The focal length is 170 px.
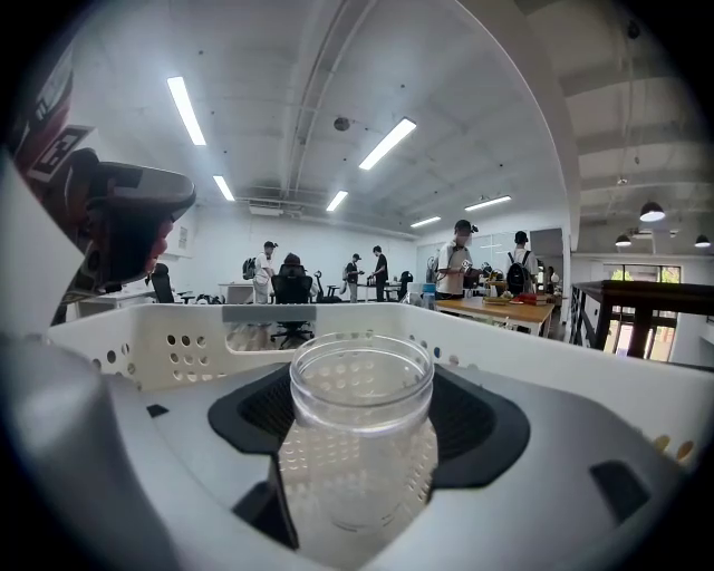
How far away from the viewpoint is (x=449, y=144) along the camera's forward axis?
8.770ft

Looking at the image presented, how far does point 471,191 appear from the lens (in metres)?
4.352

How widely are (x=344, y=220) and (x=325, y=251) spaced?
1.284 meters

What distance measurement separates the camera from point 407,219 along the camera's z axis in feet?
22.004

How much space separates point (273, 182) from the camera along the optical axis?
12.846ft

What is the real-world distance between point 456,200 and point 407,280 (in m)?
4.027

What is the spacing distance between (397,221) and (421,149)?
3.532 meters

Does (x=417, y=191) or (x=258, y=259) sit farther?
(x=417, y=191)

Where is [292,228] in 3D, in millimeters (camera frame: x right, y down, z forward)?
(-2287, -1865, 5298)

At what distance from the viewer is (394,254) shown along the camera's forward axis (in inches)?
269.24

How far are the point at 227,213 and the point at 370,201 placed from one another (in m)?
4.947

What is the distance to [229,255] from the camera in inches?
178.69

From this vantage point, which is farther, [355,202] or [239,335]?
[355,202]

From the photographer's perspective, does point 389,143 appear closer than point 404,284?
Yes

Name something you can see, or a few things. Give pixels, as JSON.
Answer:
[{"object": "basket wall", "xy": [167, 335]}, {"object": "clear glass cup", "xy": [358, 447]}]

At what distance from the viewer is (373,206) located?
605.1 cm

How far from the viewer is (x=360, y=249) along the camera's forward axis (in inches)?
246.85

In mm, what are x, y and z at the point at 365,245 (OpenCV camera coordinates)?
(164, -1437, 6342)
